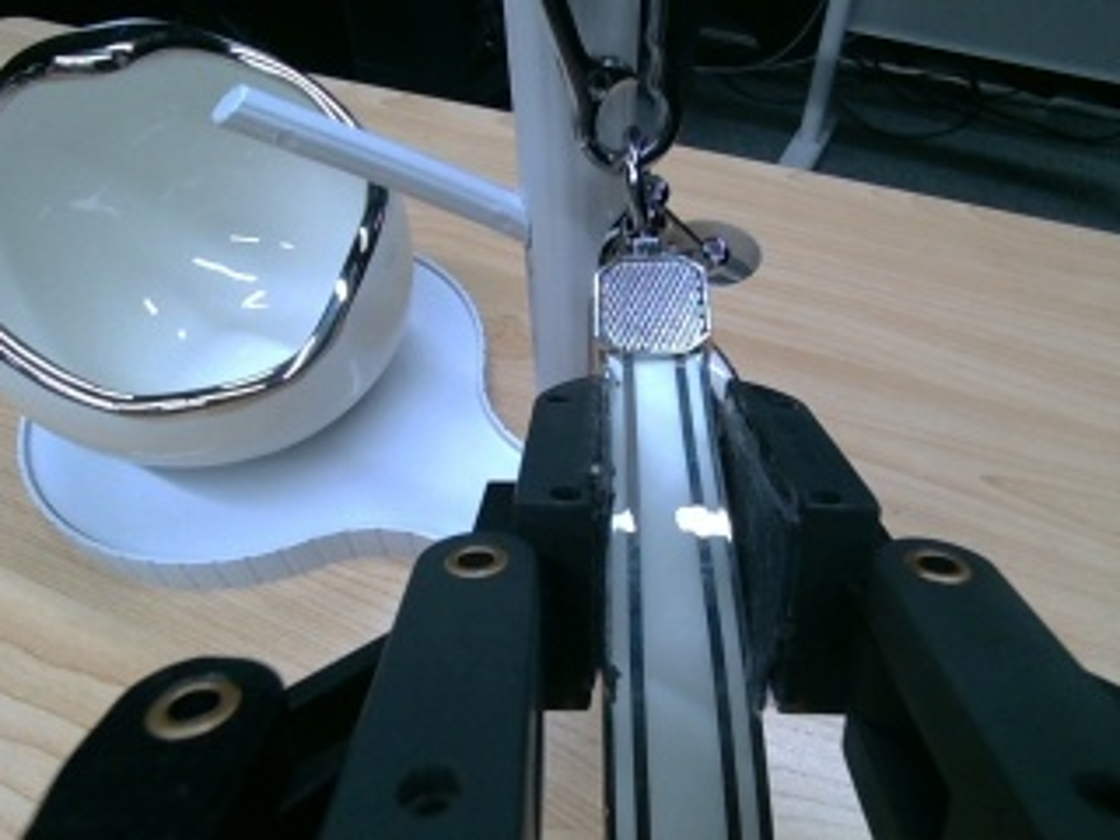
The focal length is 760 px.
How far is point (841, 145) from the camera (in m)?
1.615
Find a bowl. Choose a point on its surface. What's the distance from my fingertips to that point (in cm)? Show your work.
Where the fingertips would meet: at (660, 478), depth ~ 11.2 cm
Bowl: at (166, 271), depth ~ 26.8 cm
Ahead = object depth - fingertip depth = 26.8 - 11.2 = 15.6 cm
Right of the fingertips ~ -16.2 cm
Down from the fingertips ~ -6.2 cm
Straight-line distance = sqrt(ahead**2 + right**2 + down**2) = sqrt(15.6**2 + (-16.2)**2 + (-6.2)**2) = 23.3 cm
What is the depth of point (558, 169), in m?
0.106
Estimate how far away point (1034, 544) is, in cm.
24.9
